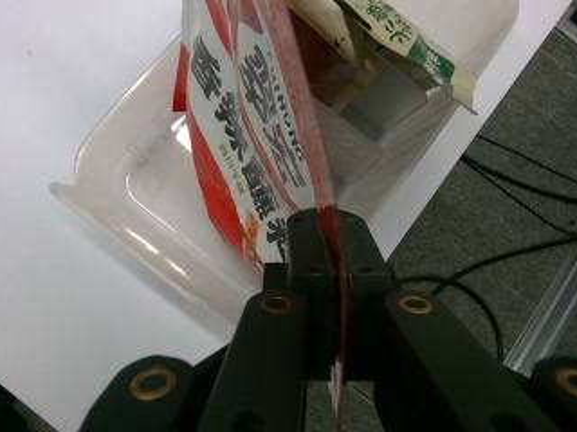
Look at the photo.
point <127, 233> camera distance ... 25 centimeters.
Euclidean point <74, 252>–point <127, 233> ... 3 centimeters.
point <139, 303> minus point <404, 353> depth ... 19 centimeters.
farther one between point <74, 252> and point <541, 117> ... Point <541, 117>.
estimated 3D distance, point <139, 303> to point <541, 117> ... 112 centimeters.
depth at point <15, 249> ... 24 centimeters.
point <201, 234> z distance from camera ... 26 centimeters.
